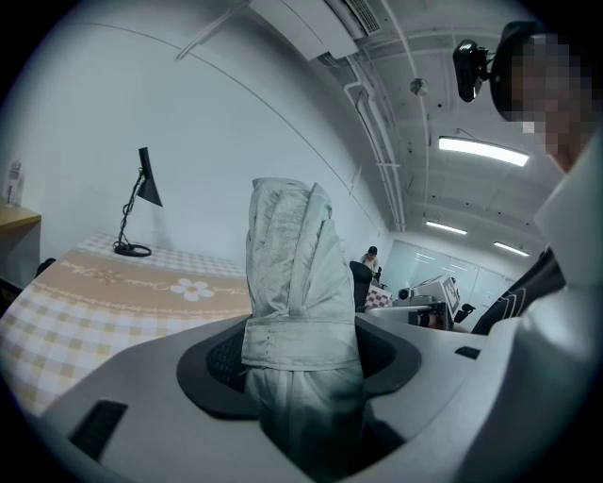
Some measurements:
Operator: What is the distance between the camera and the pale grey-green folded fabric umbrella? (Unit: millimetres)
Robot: 100
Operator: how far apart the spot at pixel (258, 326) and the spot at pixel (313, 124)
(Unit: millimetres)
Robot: 1748
